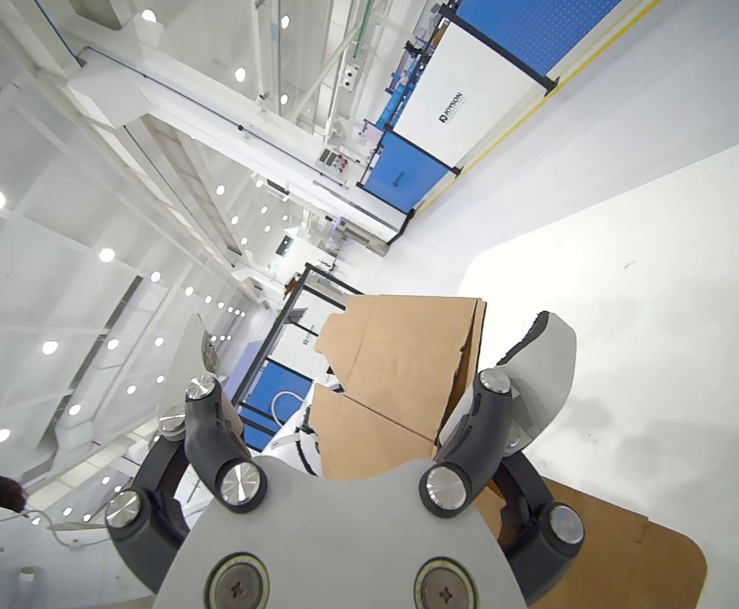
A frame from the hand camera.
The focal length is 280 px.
* **range the point at [473, 63] to the point at [452, 51] (m):** 0.2
* **far object the point at [473, 63] vs the point at [652, 335]:** point at [473, 63]
* **distance from camera to the point at [614, 97] (m):** 1.5
* **measured distance the point at [652, 335] to the point at [562, 47] (m):** 3.0
* **camera-to-point at [452, 51] distance (m):** 2.4
* **the point at [562, 47] distance from lens (m):** 2.0
